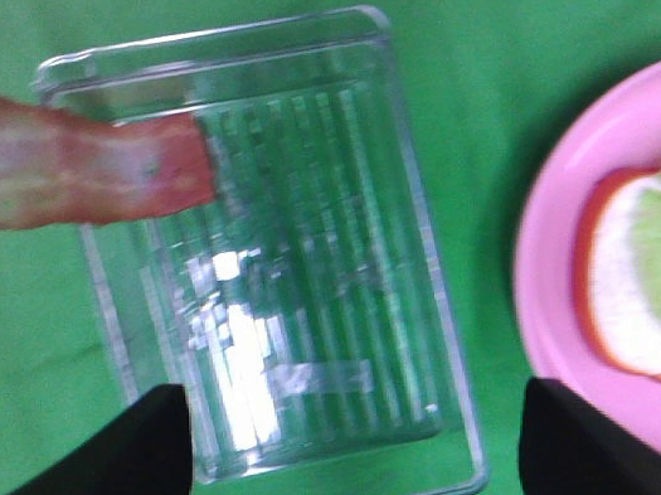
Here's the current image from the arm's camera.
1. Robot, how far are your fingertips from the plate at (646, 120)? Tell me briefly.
Approximately 23.5 cm.
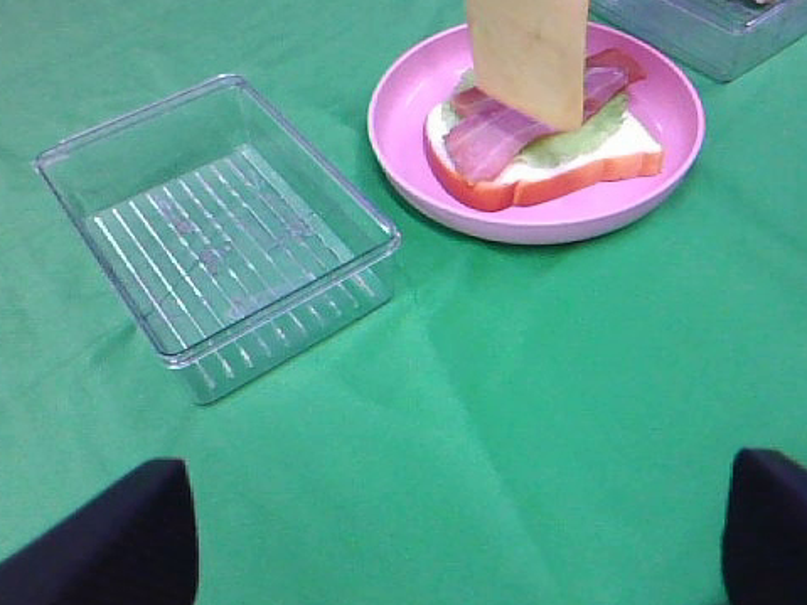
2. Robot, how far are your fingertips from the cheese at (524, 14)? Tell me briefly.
Approximately 39.0 cm.
